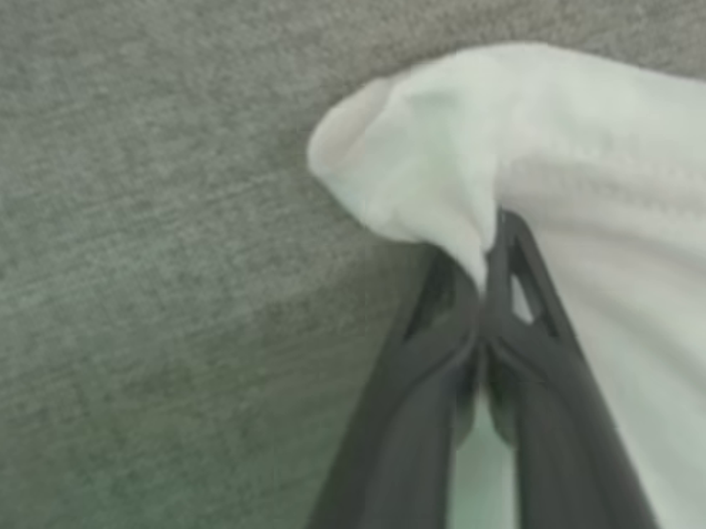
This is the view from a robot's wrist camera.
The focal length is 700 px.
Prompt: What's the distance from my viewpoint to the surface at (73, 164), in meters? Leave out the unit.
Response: 0.083

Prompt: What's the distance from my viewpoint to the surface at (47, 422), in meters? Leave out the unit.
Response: 0.091

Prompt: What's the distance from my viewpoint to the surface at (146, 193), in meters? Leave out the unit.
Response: 0.084

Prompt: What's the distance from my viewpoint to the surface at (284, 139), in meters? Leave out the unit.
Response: 0.082

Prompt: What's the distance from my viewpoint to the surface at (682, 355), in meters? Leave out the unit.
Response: 0.092

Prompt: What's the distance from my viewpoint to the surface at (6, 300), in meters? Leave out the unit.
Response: 0.087

